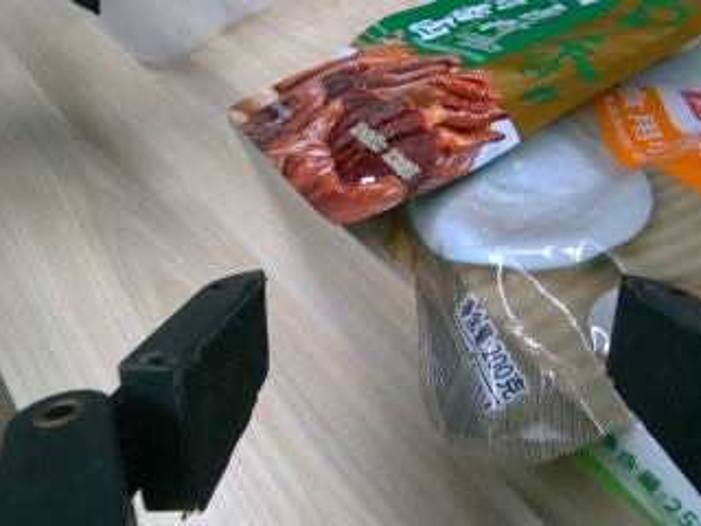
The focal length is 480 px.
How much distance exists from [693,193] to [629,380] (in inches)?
3.65

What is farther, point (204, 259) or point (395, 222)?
point (204, 259)

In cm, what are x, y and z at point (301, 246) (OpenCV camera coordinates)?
(-2.1, -0.7, 21.2)

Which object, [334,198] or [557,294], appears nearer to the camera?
[557,294]

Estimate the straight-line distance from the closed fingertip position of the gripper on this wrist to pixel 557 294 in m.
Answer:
0.043

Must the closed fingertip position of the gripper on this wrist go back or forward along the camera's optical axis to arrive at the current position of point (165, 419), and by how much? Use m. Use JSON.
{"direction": "back", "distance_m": 0.045}

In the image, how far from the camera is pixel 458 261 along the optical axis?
0.144 meters

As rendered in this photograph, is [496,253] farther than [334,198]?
No

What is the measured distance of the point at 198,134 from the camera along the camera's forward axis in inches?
10.46

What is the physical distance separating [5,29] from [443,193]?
0.373 m

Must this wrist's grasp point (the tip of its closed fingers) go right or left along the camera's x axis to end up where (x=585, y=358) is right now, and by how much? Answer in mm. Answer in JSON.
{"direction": "right", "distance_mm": 43}

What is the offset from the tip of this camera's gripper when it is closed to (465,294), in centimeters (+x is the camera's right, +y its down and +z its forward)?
(1.5, 0.3, 2.6)

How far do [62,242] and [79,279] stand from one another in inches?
1.08

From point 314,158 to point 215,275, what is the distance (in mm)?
66

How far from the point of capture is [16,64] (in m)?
0.335

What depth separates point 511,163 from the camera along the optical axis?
0.557ft

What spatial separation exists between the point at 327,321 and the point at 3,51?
1.064ft

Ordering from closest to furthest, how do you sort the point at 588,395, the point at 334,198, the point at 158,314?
the point at 588,395 < the point at 334,198 < the point at 158,314

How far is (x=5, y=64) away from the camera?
0.337 metres

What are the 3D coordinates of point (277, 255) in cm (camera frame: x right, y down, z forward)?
(-3.2, -0.3, 21.2)

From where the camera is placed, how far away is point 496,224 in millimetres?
149

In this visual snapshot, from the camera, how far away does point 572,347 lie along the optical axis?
0.398ft

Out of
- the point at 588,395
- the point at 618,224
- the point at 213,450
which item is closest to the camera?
the point at 213,450

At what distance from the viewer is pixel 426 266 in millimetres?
156

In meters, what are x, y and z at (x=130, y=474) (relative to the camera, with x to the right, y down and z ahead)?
(-0.031, 0.030, 0.069)

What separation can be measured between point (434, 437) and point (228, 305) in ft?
0.339

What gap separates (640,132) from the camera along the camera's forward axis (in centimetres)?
18.6
